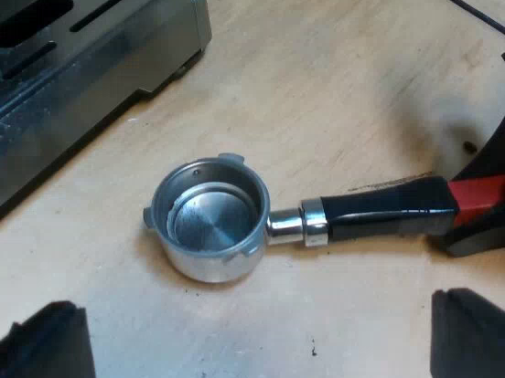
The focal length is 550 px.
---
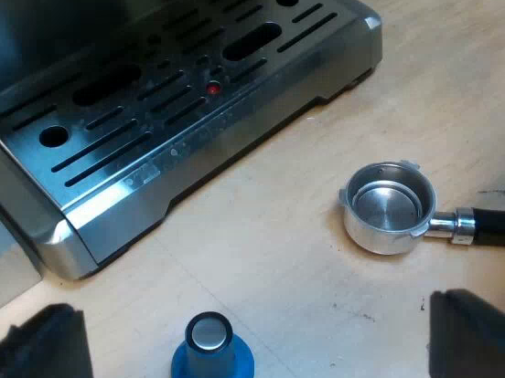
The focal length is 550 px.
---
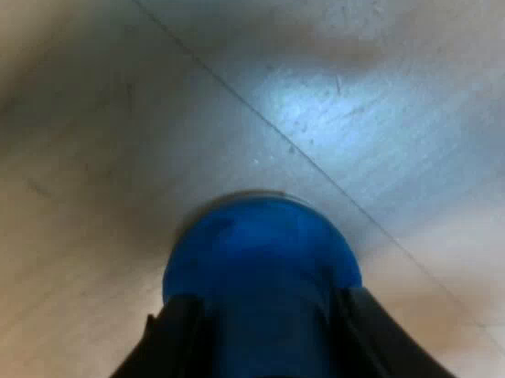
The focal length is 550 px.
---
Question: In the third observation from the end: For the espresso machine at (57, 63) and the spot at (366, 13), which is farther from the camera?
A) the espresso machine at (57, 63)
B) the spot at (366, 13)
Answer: B

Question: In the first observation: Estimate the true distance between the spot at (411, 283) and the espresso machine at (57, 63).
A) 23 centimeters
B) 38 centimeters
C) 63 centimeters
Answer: A

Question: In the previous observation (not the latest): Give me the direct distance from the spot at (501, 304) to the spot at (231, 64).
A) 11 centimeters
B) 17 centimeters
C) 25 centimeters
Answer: C

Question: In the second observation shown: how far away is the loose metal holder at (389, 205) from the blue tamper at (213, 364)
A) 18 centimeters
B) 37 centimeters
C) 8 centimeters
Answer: A

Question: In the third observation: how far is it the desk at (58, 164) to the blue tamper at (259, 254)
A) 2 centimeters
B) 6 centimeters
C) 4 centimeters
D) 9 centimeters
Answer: B

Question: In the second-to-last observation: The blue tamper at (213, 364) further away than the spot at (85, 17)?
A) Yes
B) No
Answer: B

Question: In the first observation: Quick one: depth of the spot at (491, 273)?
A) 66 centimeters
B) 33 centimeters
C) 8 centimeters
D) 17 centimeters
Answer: B

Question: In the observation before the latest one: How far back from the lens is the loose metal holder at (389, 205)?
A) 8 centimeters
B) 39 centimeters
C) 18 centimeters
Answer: B

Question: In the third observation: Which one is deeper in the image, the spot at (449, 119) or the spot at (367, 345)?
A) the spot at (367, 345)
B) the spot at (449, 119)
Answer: B

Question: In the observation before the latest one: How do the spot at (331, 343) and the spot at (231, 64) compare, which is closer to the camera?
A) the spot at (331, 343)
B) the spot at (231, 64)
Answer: A

